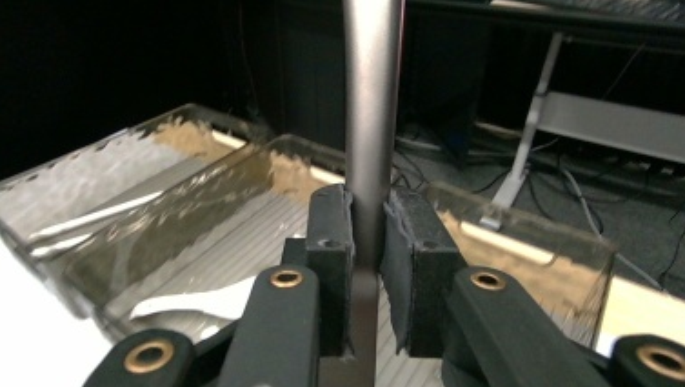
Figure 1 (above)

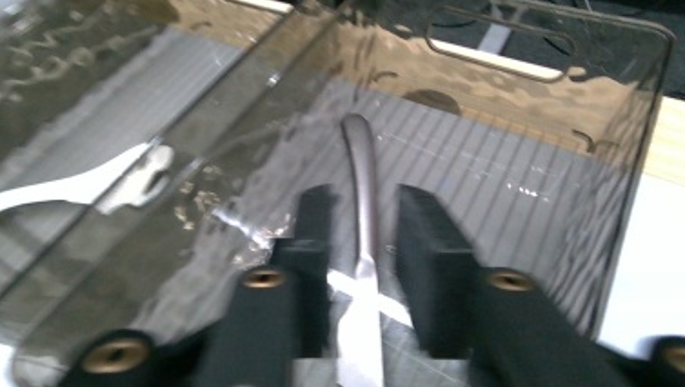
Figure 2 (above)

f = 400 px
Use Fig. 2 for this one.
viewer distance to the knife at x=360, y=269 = 20.8 centimetres.
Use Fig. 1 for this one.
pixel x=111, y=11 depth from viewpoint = 66.8 centimetres.
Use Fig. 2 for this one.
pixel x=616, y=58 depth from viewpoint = 20.3 centimetres.
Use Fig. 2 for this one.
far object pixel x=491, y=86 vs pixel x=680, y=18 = Pixel x=680, y=18.
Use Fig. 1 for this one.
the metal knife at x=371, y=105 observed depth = 8.8 centimetres.
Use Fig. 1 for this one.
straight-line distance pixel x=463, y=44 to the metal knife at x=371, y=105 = 133.7 centimetres.
